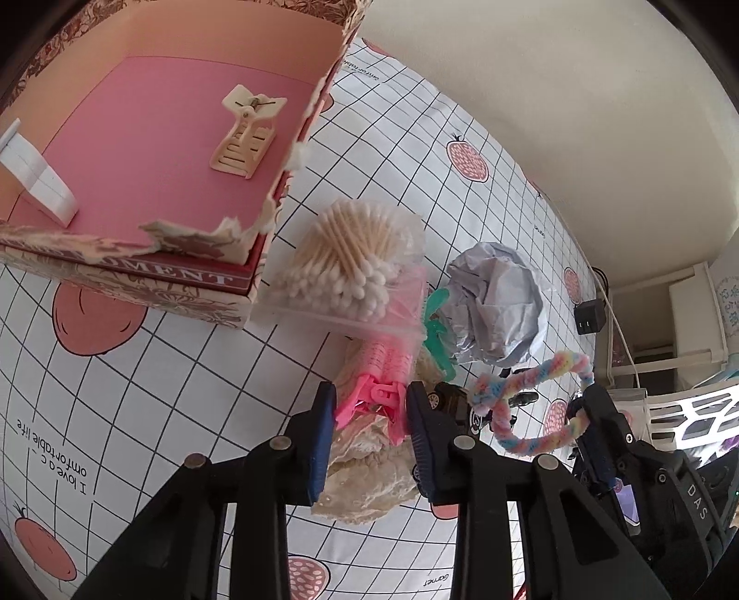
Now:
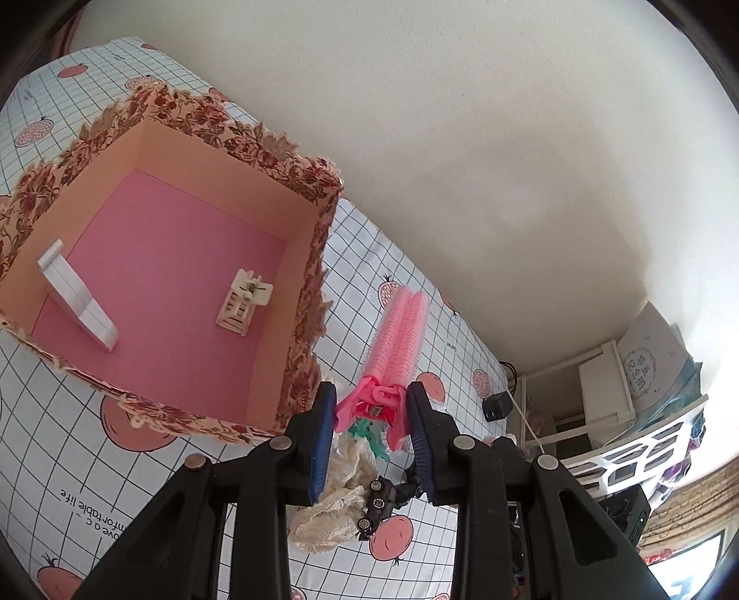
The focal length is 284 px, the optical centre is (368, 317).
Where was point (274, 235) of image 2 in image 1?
[300, 78]
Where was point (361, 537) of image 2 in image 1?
[421, 492]
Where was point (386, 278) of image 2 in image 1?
[455, 137]
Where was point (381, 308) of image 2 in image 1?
[452, 166]
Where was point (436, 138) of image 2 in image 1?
out of view
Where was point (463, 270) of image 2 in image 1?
[545, 147]
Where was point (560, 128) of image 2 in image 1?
out of view
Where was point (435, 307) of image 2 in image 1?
[518, 182]
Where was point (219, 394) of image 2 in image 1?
hidden
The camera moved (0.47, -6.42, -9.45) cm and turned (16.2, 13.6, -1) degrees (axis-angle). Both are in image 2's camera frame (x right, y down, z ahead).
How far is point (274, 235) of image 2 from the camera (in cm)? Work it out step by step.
Same point in image 1: (300, 78)
Lens distortion: too large to triangulate
Estimated depth ≈ 31.2 cm
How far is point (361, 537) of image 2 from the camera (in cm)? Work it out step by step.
Same point in image 1: (421, 492)
Lens distortion: too large to triangulate
Estimated depth ≈ 20.7 cm
